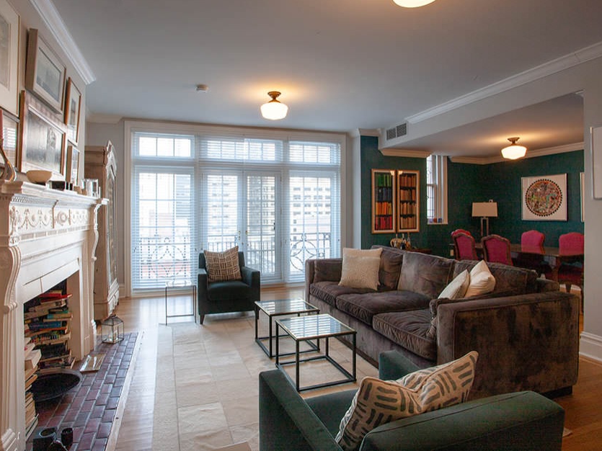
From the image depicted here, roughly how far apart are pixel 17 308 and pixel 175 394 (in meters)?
1.21

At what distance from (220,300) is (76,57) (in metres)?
2.84

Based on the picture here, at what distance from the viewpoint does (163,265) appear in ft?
18.7

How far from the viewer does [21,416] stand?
188cm

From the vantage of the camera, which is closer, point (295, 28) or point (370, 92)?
point (295, 28)

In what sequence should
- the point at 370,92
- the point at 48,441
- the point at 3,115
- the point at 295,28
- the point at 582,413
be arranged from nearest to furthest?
the point at 48,441 → the point at 3,115 → the point at 582,413 → the point at 295,28 → the point at 370,92

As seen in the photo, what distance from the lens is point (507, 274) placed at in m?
2.86

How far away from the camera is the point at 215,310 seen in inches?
170

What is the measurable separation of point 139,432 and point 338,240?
4.96 m

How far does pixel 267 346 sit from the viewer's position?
11.7 feet

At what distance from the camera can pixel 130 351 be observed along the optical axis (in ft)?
10.8

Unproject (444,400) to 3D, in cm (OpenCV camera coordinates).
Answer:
(44, 54, 118)

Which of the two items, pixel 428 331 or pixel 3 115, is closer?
pixel 3 115

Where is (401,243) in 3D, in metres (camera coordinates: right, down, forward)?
(1.72, 0.30, 6.50)

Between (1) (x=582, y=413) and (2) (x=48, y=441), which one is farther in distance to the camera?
(1) (x=582, y=413)

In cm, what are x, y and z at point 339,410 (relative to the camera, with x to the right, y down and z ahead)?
(16, 79, 162)

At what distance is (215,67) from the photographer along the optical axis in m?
3.67

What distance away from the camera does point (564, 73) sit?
3597 mm

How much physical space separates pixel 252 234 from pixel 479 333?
14.1 feet

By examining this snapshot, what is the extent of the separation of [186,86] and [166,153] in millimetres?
1773

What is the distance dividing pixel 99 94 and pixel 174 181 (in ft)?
5.48

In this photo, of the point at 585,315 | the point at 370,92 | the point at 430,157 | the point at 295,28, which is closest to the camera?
the point at 295,28

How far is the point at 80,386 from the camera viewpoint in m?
2.60
